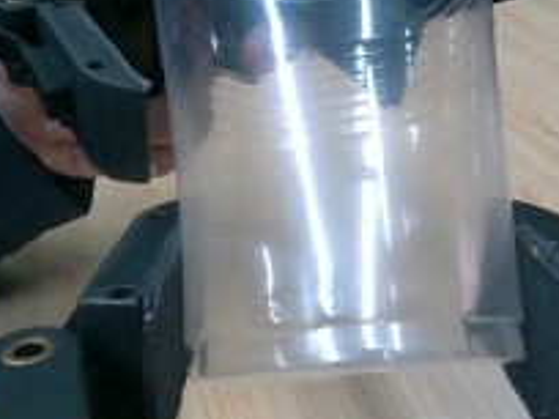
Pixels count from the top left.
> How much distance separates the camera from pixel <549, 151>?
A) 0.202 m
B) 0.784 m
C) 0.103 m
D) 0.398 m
D
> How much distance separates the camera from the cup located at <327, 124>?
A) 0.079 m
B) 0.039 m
A
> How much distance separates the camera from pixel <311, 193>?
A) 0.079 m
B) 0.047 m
A
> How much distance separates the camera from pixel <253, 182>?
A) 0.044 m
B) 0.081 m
B
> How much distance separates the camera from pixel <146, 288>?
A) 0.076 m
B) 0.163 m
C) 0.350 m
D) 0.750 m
A
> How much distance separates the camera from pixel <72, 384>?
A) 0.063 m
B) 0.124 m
A
